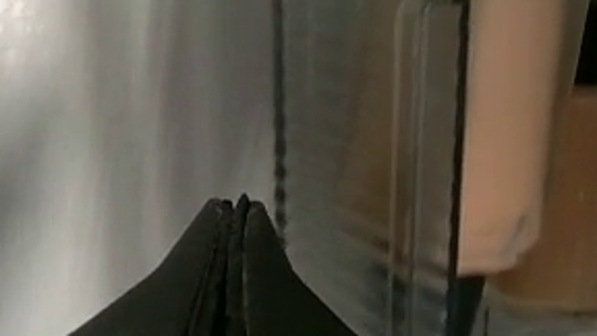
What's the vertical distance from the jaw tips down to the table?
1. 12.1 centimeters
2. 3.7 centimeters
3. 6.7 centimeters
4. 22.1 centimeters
3
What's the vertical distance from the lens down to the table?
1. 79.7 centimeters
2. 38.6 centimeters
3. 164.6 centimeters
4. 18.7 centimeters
4
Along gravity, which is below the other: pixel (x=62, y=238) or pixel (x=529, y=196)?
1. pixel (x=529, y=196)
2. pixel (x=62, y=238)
2
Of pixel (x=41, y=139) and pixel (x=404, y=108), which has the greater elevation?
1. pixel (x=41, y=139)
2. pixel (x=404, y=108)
2
